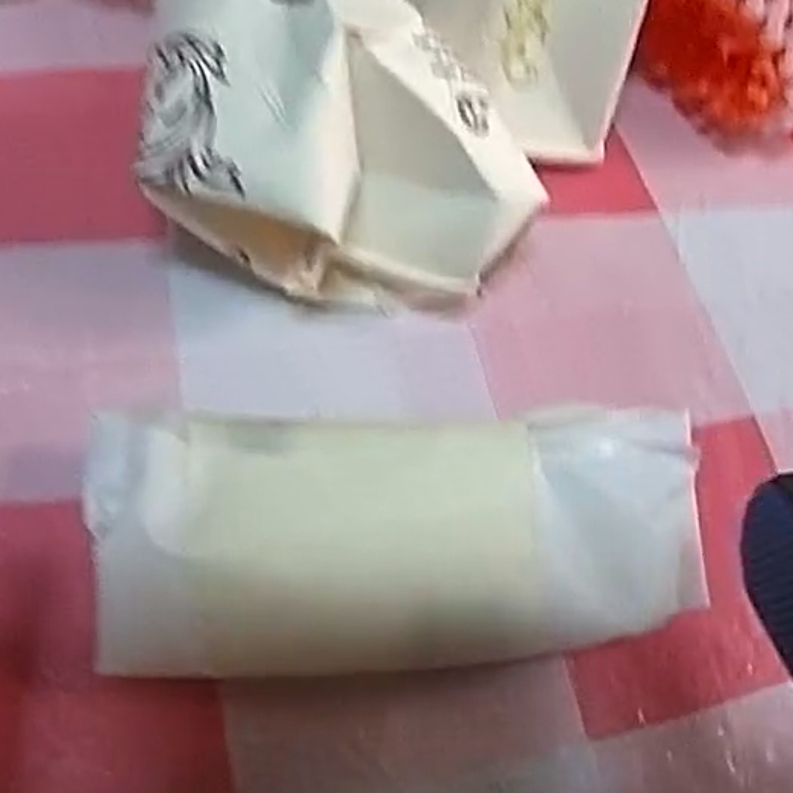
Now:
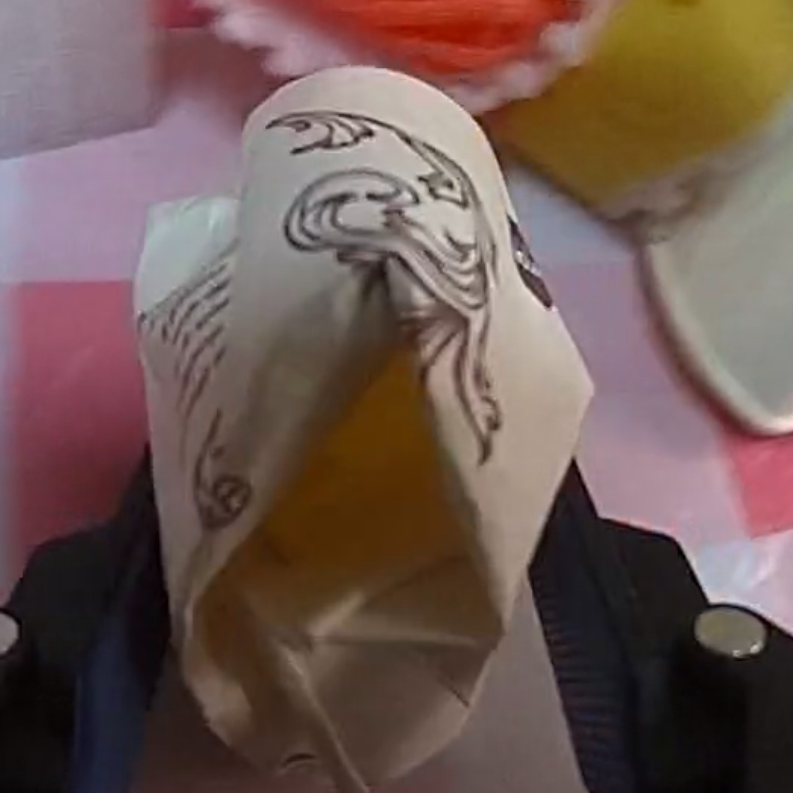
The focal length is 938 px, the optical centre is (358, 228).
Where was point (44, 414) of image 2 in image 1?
out of view
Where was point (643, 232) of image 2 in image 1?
hidden
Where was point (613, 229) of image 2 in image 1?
hidden
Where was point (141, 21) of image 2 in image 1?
out of view
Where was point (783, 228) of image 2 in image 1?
out of view
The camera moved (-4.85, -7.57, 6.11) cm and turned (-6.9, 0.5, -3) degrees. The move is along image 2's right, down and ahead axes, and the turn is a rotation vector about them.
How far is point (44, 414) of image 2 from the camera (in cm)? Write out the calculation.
Match in image 1: out of view, so can't triangulate
Estimated depth ≈ 13.0 cm
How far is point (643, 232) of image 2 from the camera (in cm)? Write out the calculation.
Match in image 1: hidden, so can't triangulate
Estimated depth ≈ 16.4 cm
